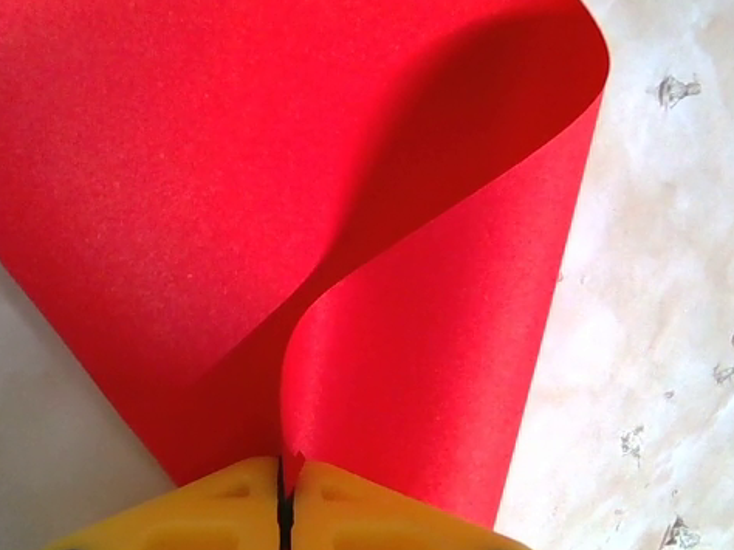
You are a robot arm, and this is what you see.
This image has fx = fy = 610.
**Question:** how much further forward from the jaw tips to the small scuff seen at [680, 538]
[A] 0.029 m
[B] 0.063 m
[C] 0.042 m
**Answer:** C

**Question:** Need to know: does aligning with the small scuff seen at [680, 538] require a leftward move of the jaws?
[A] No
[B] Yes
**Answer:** A

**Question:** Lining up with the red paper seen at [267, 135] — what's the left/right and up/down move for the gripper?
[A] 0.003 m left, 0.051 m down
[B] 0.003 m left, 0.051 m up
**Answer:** B

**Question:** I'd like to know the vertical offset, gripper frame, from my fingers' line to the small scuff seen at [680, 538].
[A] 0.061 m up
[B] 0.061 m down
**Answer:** B

